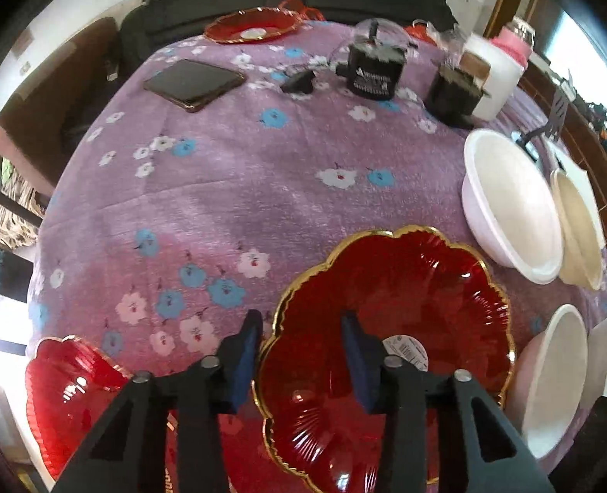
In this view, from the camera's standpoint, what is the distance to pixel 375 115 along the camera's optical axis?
0.199 m

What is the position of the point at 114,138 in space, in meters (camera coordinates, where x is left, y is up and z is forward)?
(0.211, 0.124, 0.183)

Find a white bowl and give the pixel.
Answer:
(508, 203)

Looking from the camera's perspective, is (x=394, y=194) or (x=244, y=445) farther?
(x=394, y=194)

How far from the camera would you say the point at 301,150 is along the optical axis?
17.7 centimetres

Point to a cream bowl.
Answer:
(578, 230)

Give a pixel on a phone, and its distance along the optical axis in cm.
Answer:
(195, 85), 21.1 cm

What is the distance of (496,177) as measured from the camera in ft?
0.491

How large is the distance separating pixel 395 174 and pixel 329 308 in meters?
0.119

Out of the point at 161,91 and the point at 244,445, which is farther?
the point at 161,91

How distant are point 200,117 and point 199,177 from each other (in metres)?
0.081

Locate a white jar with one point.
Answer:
[493, 79]

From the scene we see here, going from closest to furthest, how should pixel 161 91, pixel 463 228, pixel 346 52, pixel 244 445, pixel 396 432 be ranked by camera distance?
pixel 396 432, pixel 244 445, pixel 463 228, pixel 161 91, pixel 346 52

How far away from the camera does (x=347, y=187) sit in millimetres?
164

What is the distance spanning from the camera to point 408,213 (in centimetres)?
15.8

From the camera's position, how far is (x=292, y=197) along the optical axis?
16.0 centimetres

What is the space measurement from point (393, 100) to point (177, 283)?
0.268 m

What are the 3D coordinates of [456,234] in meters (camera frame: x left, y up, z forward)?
(-0.117, 0.010, 0.154)

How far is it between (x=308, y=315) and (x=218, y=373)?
5.3cm

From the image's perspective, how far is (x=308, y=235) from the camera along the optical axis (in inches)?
5.94

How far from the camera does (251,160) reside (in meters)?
0.172

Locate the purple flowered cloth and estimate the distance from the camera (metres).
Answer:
(226, 194), 0.160 metres

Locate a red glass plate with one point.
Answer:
[400,302]
